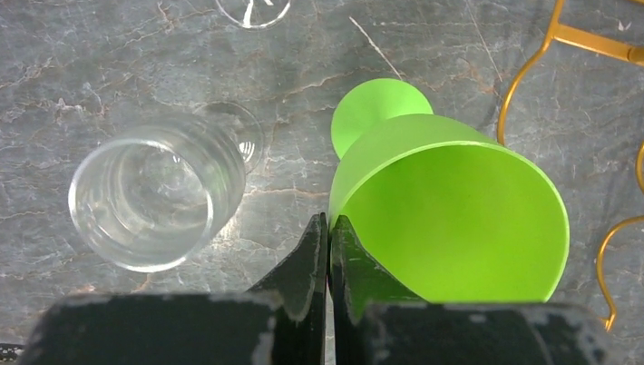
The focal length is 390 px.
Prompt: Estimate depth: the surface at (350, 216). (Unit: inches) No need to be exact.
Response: 7 in

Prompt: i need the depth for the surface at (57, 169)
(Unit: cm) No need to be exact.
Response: 33 cm

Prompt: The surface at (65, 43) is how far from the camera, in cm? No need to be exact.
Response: 31 cm

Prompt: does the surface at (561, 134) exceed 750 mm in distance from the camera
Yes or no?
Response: no

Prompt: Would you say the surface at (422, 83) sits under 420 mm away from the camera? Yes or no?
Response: yes

